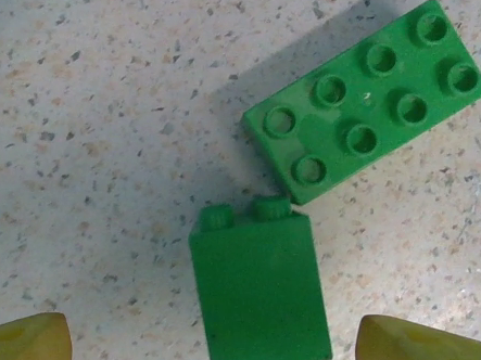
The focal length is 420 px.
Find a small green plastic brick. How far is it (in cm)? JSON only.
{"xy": [412, 75], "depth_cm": 11.8}
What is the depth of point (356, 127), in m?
0.115
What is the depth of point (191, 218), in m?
0.139
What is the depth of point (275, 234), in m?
0.107
